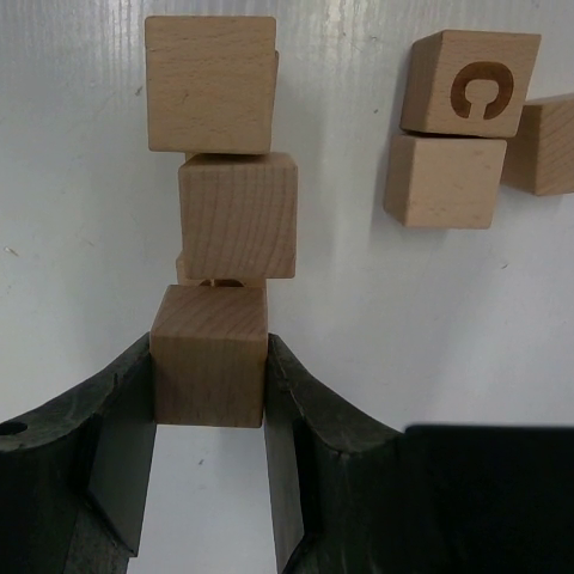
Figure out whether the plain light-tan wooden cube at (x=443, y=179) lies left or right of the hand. right
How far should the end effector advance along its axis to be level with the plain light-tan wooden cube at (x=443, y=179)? 4 cm
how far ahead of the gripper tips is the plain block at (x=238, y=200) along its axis 1 cm
